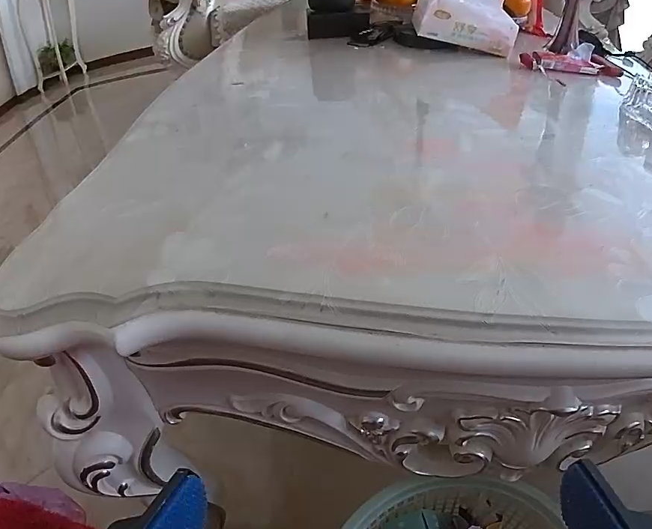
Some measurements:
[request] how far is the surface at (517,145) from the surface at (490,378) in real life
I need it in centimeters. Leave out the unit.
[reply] 21.8
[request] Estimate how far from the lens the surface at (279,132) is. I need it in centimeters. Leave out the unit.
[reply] 37.4
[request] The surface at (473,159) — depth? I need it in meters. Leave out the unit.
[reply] 0.320
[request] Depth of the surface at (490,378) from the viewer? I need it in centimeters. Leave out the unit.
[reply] 20.2
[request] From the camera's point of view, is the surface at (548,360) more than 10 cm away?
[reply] yes
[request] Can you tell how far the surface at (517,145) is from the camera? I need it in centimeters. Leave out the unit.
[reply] 34.0
